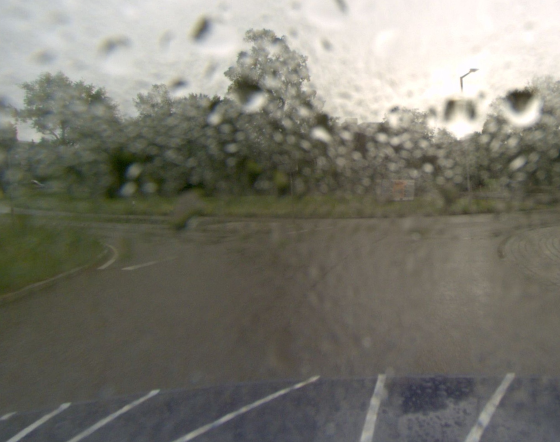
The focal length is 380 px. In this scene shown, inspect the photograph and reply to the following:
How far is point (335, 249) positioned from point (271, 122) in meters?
40.0

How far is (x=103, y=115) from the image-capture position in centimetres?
6515

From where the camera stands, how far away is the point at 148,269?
31.4ft

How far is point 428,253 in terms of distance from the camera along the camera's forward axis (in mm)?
8906

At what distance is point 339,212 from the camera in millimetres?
22048

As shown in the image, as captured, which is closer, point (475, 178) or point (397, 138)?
point (475, 178)

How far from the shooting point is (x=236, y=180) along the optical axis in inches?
2306

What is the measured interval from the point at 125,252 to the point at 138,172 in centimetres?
5195

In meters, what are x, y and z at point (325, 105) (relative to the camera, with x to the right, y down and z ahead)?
(6.32, -15.81, 51.11)

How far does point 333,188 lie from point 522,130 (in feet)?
115

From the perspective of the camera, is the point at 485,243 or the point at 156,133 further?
the point at 156,133

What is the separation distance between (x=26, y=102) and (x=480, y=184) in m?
86.3

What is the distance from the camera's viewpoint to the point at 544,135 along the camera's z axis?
38.6 m

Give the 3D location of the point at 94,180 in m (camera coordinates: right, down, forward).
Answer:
(-25.39, -6.15, 63.75)

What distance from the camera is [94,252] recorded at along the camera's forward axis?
38.9ft

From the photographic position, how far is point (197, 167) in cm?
5808

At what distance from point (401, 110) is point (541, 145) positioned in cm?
2901

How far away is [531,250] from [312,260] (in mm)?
5328

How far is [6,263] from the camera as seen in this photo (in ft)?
28.9

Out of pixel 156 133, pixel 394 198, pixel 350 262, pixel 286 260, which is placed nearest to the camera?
pixel 350 262

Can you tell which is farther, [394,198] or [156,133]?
[156,133]

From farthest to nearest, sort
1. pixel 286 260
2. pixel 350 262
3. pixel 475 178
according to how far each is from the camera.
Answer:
1. pixel 475 178
2. pixel 286 260
3. pixel 350 262

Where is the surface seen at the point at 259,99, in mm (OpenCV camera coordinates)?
(-2138, -14944, 47976)
